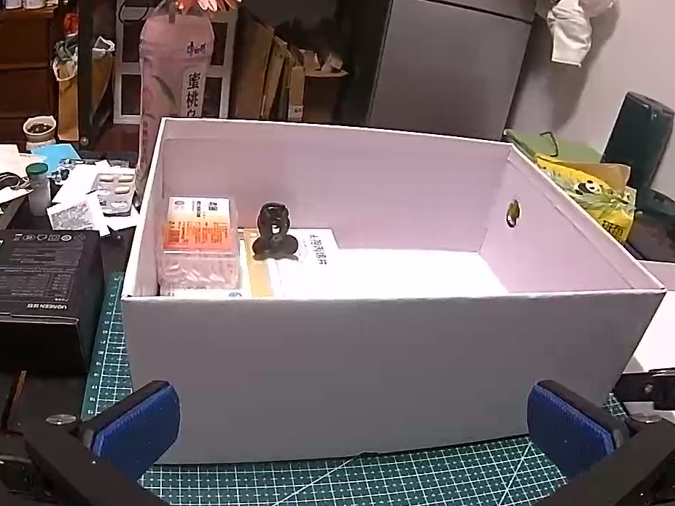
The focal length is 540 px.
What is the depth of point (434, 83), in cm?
172.5
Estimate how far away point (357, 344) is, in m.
0.24
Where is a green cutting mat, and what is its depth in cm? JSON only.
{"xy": [357, 486], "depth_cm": 27.2}
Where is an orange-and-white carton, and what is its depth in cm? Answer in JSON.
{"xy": [200, 231], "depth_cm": 35.9}
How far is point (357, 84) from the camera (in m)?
1.82
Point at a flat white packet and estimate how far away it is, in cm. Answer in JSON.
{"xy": [313, 260], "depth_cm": 40.8}
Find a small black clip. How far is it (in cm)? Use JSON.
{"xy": [272, 231], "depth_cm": 39.3}
